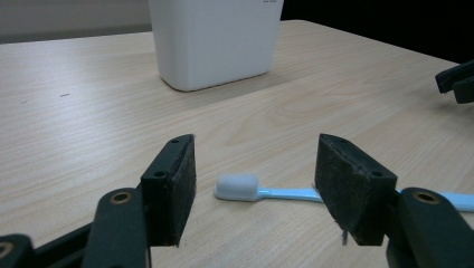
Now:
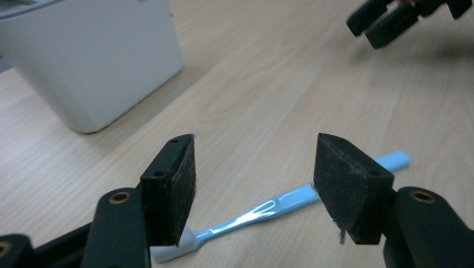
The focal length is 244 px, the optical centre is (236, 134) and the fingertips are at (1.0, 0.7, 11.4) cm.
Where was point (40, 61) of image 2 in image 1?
[178, 15]
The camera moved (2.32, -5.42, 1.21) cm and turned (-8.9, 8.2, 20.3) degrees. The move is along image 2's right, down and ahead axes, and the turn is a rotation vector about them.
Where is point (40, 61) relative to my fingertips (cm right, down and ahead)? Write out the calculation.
In image 1: (178, 15)
Lens distortion: small
Corrected for the turn = (178, 15) rotated by (8.9, -8.2, -20.3) degrees = (81, -5)
Parallax in y = -5 - 61 = -66 px
Pixels from centre = -5 - 134 = -139 px
Depth = (focal length · move down - pixels from centre · move ahead) / parallax = (244 · (-5.42) - (-139) · 1.21) / (-66) = (-1322.48 - (-168.19)) / (-66) = -1154.29 / (-66) = 17.5 cm
Right of the camera ≈ -14.3 cm
Down from the camera ≈ -5.2 cm
From the fingertips = (right, down, depth) - fingertips = (-14.3, -5.2, 17.5) - (1.0, 0.7, 11.4) = (-15.3, -5.9, 6.1) cm
Would closing now pinch that exact spot? no
